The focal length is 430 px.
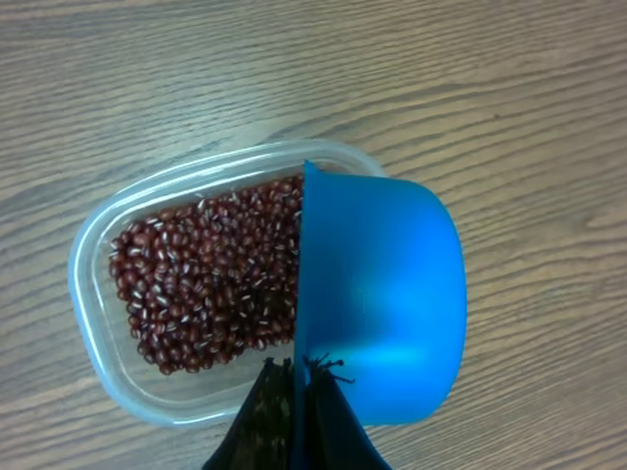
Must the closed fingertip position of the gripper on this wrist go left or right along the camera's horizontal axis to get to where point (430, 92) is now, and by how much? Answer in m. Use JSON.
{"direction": "right", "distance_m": 0.082}

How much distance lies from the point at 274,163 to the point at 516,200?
19.4cm

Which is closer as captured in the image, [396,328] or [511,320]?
[396,328]

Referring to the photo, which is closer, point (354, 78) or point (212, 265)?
point (212, 265)

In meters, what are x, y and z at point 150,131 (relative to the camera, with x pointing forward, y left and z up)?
(0.258, 0.100, 0.064)

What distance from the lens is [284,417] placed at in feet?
0.22

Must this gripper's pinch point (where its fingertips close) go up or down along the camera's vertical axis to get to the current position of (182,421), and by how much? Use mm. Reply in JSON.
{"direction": "down", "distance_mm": 52}

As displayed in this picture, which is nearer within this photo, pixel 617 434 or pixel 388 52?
pixel 388 52

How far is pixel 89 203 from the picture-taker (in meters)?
0.25

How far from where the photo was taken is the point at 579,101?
1.024ft

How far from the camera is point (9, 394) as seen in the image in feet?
0.81

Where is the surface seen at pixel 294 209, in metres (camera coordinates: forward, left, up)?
(0.238, 0.011, 0.014)

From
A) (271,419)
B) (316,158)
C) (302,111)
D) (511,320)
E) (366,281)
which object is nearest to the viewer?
(271,419)

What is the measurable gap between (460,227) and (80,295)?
0.24 meters

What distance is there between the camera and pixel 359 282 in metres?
0.10

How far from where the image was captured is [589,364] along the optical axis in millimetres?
319

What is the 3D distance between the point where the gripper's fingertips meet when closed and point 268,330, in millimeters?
153

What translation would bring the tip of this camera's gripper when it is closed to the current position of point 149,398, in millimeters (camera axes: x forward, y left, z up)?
(103, 76, -43)

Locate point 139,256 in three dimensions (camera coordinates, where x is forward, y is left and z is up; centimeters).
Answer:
(21.5, 8.9, -1.1)

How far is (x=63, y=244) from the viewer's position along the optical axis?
0.823ft

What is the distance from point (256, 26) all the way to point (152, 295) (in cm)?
17.9

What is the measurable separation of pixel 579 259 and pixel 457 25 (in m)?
0.19

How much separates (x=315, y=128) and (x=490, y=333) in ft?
0.62

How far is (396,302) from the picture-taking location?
10.0cm

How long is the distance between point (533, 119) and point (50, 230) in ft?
1.08

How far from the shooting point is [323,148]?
0.667 feet

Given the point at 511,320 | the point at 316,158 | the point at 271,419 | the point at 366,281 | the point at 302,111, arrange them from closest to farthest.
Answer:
1. the point at 271,419
2. the point at 366,281
3. the point at 316,158
4. the point at 302,111
5. the point at 511,320
